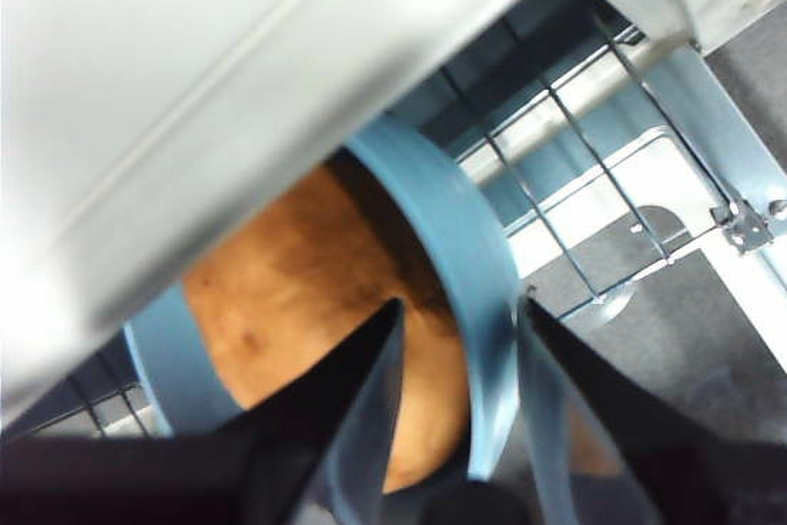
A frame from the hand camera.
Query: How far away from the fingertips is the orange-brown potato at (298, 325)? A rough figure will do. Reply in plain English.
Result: I estimate 4cm.
